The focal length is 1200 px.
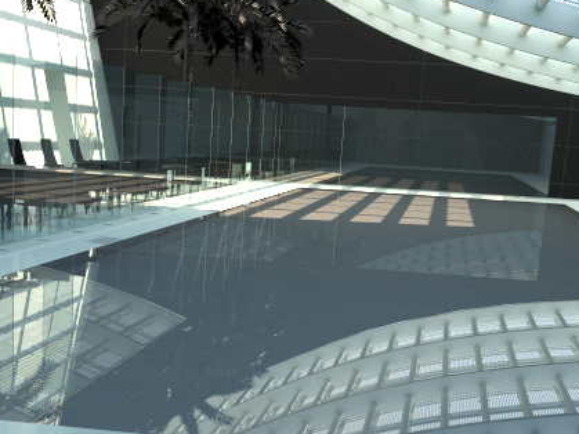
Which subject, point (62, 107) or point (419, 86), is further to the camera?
point (419, 86)

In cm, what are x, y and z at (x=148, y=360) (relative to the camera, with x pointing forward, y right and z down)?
(913, -107, 107)

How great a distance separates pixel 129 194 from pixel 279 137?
67.2ft

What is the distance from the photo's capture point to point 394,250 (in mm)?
19765

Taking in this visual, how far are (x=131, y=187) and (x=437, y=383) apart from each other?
1500 cm

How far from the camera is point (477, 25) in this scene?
31062 millimetres

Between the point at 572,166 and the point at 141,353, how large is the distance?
1408 inches

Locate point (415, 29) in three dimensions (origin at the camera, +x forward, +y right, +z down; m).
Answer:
(37.27, 3.62, -5.27)

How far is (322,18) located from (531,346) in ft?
112

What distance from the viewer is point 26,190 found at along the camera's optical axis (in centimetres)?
1735

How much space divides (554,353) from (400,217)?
58.3 feet

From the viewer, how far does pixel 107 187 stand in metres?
21.5

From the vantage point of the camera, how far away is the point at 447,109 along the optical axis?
43804 mm

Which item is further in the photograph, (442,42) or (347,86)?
(347,86)

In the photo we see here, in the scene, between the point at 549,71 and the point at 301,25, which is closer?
the point at 549,71

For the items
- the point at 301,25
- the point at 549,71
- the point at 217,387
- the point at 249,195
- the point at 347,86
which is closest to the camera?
the point at 217,387

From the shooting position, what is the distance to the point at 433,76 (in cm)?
4382

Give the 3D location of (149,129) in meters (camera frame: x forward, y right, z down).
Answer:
(24.45, -2.75, -1.67)

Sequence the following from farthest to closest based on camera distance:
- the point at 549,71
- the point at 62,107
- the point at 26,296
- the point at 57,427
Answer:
1. the point at 549,71
2. the point at 62,107
3. the point at 26,296
4. the point at 57,427

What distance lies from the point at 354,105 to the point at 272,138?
402 cm

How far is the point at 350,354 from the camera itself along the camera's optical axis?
993cm

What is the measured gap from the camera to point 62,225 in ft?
62.6

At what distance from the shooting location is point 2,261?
1479 centimetres
